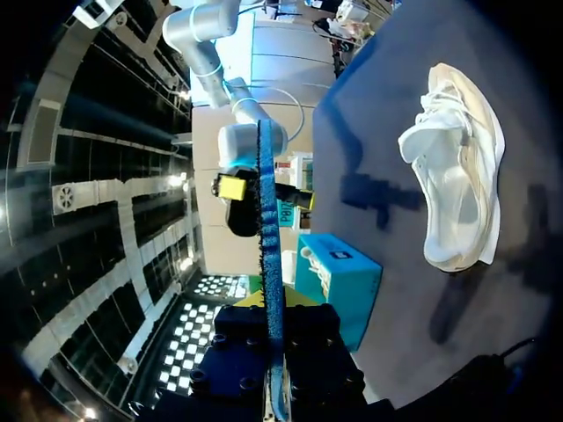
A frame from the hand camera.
Relative to the camera, the point at (269, 101) sits at a depth of 1.88 metres.
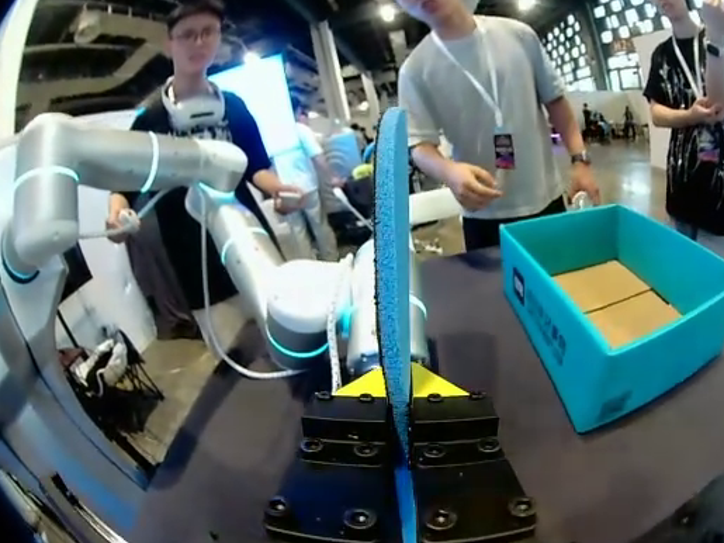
Relative to the camera, the point at (239, 47) sits at a depth of 4.15 metres.
